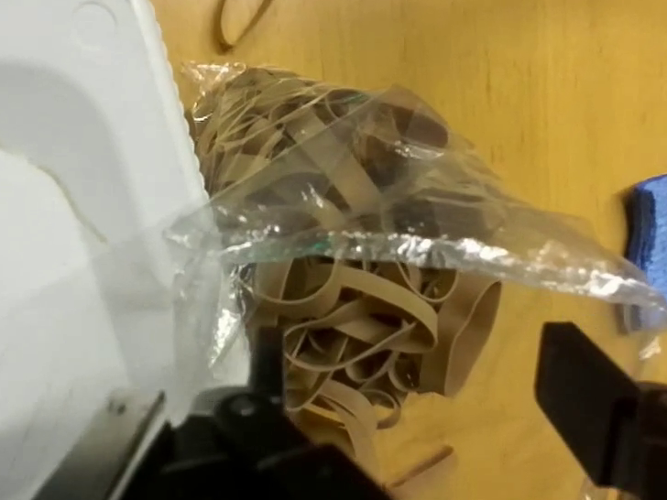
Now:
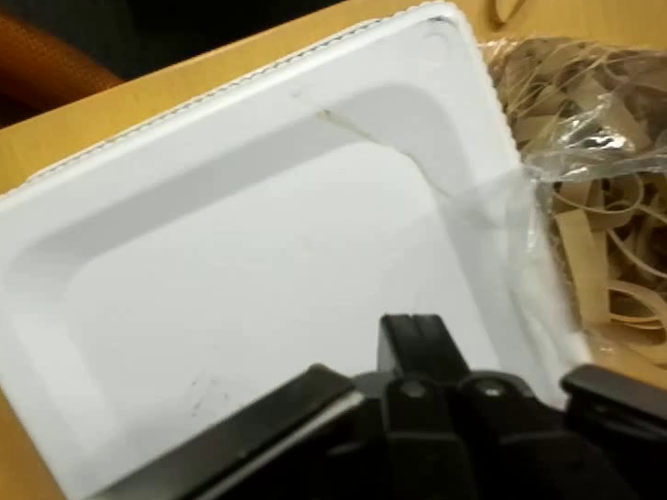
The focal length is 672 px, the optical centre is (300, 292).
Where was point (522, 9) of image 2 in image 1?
[251, 34]
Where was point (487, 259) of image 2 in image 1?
[157, 331]
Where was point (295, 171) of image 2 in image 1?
out of view
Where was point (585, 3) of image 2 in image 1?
[322, 44]
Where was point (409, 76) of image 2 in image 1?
[52, 57]
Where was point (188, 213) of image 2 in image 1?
out of view
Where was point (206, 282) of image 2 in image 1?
out of view
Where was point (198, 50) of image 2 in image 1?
out of view
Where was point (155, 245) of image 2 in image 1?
out of view
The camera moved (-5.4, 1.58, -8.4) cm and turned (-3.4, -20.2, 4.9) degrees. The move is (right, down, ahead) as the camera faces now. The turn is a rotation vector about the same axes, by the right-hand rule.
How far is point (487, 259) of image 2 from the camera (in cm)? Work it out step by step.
In image 1: (157, 331)
Lens distortion: small
With the camera's turn undone = (157, 331) rotated by (3.4, 20.2, -4.9) degrees = (399, 292)
Disparity in x = 399 - 487 = -88 px
Pixels from centre = 399 - 300 = 99 px
Depth = (focal length · move right - pixels from centre · move ahead) / disparity = (672 · (-5.4) - 99 · (-8.4)) / (-88) = (-3628.8 - (-831.6)) / (-88) = -2797.2 / (-88) = 31.8 cm
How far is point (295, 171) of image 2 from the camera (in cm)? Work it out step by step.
In image 1: out of view, so can't triangulate
Depth by eye ≈ 30.5 cm
